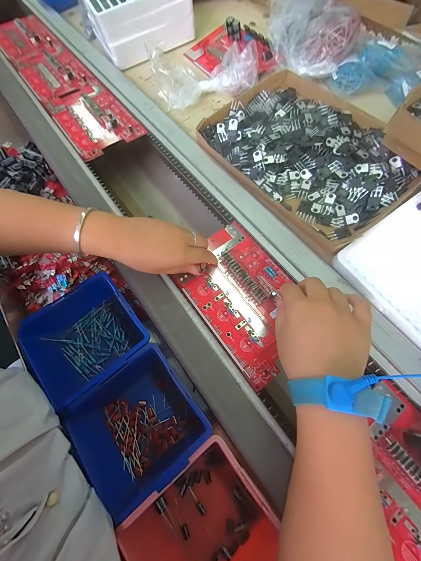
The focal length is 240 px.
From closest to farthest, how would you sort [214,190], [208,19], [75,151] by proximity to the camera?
[214,190], [75,151], [208,19]

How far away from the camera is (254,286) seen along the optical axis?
0.307 m

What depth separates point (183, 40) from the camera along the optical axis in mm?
534

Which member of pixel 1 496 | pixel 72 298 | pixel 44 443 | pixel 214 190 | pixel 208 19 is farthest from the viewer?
pixel 208 19

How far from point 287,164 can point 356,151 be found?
0.096m

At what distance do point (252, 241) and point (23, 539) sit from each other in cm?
35.3

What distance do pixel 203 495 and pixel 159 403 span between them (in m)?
0.109

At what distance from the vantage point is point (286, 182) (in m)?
0.366

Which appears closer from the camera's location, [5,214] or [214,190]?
[5,214]

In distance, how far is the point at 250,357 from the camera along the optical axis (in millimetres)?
287

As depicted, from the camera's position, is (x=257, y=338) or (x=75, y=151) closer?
(x=257, y=338)

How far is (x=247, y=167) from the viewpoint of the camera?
372 millimetres

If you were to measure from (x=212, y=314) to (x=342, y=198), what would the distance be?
0.255 metres

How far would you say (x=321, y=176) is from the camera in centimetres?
35.3

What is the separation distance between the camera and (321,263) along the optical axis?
0.317m

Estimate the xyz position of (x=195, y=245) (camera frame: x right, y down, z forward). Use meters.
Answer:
(-0.019, -0.043, 0.293)

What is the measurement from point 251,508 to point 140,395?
0.174 m

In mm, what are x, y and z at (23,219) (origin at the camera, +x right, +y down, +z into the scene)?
(-195, -64, 251)

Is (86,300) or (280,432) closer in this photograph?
(280,432)

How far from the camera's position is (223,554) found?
0.255 m

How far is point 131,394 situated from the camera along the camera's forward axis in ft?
1.033

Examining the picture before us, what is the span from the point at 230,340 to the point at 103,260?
24.6 cm

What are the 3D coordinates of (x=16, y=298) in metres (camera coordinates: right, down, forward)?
(-0.296, 0.028, 0.371)
